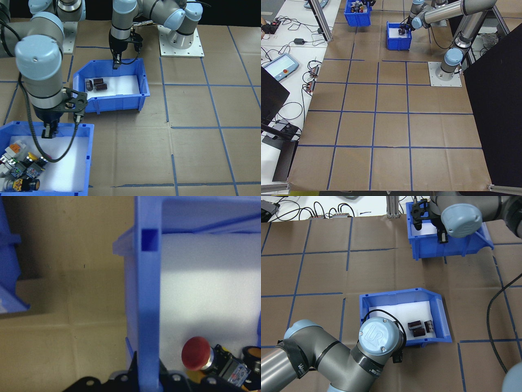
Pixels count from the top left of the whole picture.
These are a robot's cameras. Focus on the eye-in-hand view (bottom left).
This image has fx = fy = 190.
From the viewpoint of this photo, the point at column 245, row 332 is 24.1 cm away.
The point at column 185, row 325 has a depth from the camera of 22.2 cm.
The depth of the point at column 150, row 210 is 8.0 cm.
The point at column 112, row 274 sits 33.7 cm from the camera.
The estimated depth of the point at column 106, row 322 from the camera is 36.2 cm.
